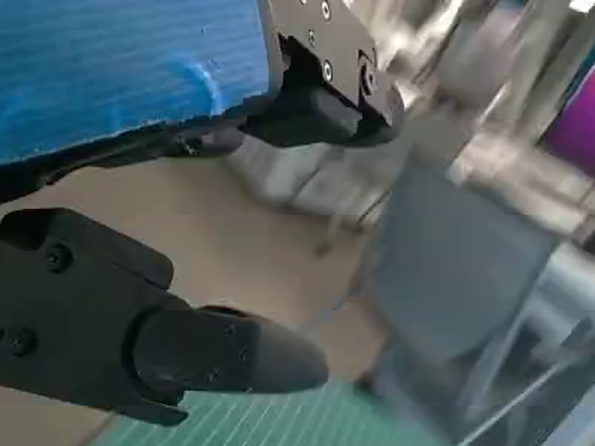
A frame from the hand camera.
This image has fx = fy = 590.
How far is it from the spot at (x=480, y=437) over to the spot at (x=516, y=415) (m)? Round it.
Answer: About 0.09 meters, straight-line.
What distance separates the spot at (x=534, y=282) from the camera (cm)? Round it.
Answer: It's about 99 centimeters away.
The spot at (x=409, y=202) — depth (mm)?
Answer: The spot at (x=409, y=202) sits about 1145 millimeters away.
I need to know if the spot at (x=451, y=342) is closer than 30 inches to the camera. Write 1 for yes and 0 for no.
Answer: 0
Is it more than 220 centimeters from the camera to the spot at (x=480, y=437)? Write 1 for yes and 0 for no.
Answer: 0
